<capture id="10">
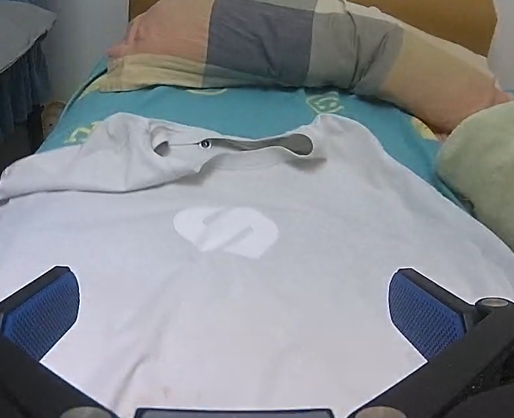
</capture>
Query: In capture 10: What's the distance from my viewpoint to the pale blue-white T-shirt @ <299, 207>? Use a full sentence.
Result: The range from the camera to the pale blue-white T-shirt @ <299, 207> is 543 millimetres.
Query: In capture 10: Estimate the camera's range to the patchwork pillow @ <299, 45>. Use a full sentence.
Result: The distance between the lens and the patchwork pillow @ <299, 45> is 768 millimetres.
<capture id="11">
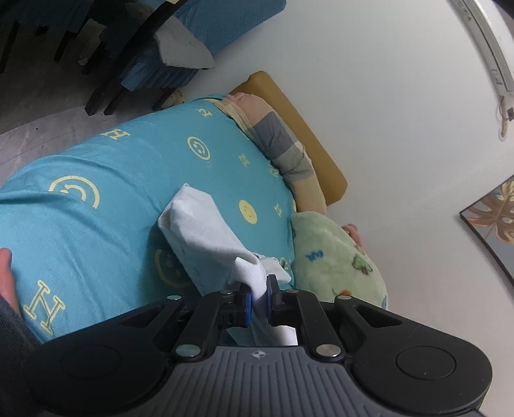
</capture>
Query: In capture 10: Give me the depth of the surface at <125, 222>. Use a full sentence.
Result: The z-distance from the camera to the surface at <125, 222> is 491 millimetres.
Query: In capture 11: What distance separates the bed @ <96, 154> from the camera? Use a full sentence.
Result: The bed @ <96, 154> lies at roughly 309 millimetres from the camera.
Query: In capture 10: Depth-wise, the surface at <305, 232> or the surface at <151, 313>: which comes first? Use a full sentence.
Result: Of the surface at <151, 313> and the surface at <305, 232>, the one nearer the lens is the surface at <151, 313>.
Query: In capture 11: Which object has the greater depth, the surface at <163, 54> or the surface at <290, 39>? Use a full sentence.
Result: In terms of distance to the camera, between the surface at <163, 54> and the surface at <290, 39> the larger belongs to the surface at <290, 39>.
